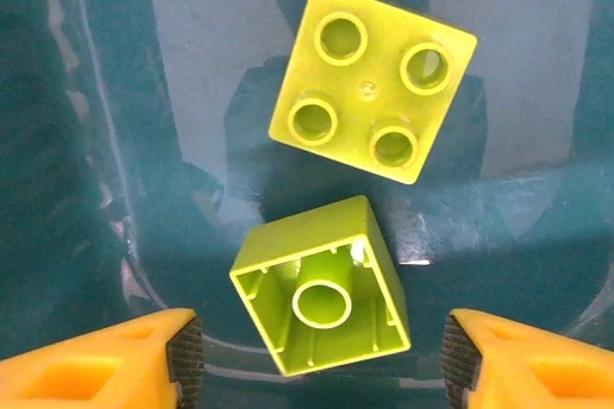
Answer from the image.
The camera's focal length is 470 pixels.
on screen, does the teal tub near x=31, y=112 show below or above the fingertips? above
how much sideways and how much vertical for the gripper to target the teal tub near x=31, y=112 6.3 cm left; 3.7 cm up
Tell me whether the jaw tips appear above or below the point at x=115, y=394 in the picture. above
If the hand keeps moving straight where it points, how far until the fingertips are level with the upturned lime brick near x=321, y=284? about 1.8 cm
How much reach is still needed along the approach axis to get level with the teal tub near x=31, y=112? about 2.5 cm
